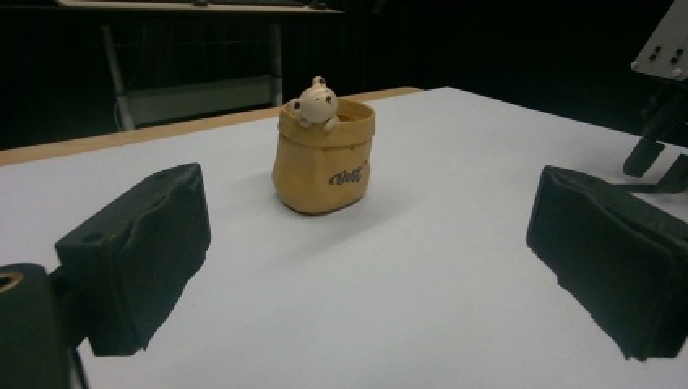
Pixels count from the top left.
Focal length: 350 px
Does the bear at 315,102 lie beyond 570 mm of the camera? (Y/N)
N
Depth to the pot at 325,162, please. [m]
About 0.266 m.
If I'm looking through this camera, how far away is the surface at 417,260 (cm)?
Roughly 25.0 cm from the viewpoint.
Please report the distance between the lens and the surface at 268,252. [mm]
Roughly 247 mm.
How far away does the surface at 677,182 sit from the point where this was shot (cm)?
Somewhere near 34.0 cm.
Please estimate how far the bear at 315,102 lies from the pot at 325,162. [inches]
About 1.9 in, straight-line.
